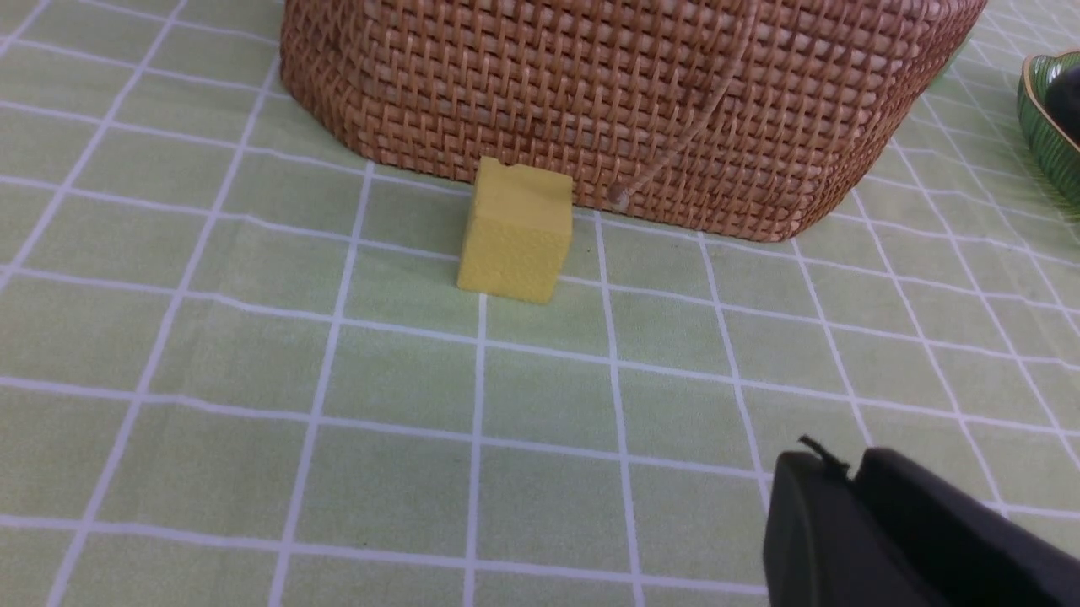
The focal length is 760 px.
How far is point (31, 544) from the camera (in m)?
0.169
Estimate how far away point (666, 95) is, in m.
0.267
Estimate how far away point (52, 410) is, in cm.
19.2
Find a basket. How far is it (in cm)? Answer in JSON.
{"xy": [633, 85], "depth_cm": 26.4}
